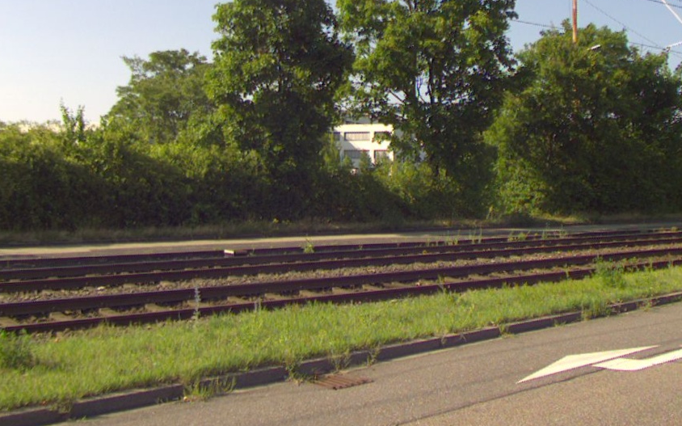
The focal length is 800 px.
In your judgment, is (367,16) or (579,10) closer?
(367,16)

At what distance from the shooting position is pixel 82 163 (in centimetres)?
2174

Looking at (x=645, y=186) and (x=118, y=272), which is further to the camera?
(x=645, y=186)

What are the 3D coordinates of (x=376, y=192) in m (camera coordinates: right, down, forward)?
(1.23, -0.72, 29.32)

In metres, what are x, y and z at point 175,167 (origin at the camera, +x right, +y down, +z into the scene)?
(-4.99, -1.30, 23.81)

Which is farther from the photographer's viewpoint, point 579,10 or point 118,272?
point 579,10

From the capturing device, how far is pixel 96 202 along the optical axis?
73.1 ft

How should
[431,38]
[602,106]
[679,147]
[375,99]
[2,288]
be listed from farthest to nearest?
[679,147] → [602,106] → [375,99] → [431,38] → [2,288]

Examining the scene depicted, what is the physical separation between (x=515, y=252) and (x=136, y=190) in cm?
1084

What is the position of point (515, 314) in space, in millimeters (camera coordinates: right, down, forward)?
(1936, 1083, 9277)

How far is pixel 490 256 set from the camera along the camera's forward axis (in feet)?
61.9

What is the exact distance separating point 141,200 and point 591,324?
16200mm

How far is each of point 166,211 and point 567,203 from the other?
809 inches

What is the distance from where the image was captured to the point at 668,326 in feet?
30.1

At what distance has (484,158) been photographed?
1301 inches

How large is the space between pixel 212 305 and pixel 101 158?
43.0 ft

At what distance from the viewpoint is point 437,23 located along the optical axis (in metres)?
29.5

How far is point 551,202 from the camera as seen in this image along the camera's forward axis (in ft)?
121

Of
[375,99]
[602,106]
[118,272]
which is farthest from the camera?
[602,106]

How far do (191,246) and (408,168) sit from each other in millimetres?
14710

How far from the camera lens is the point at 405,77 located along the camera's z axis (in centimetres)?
3146

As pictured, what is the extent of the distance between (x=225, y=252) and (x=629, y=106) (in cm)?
2707

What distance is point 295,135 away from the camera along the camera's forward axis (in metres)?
26.5
